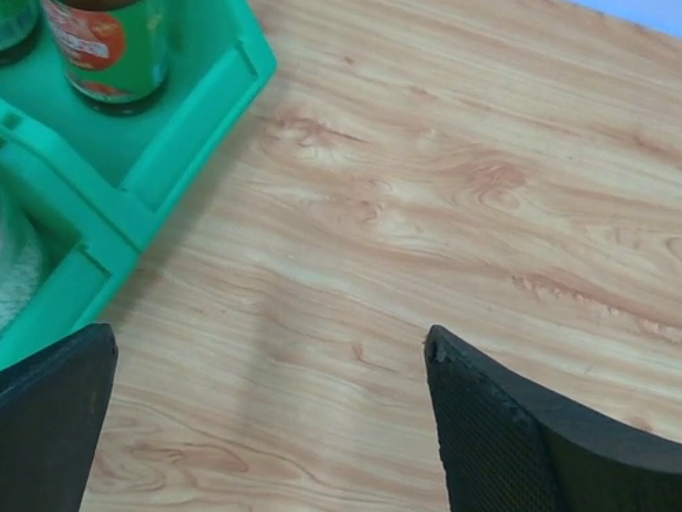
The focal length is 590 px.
Operator: Work out how much farther point <428, 80> lies from the camera than point <512, 501> does. In mm, please. Format: JSON
Robot: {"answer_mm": 264}
Operator: Work out how much farther point <315, 343> lies from the camera than point <158, 183> does. In mm, please. Format: JSON
Robot: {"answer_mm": 40}
Operator: Tell me the distance between the camera and point <239, 307>. In mm, please. Format: JSON
Robot: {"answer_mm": 290}
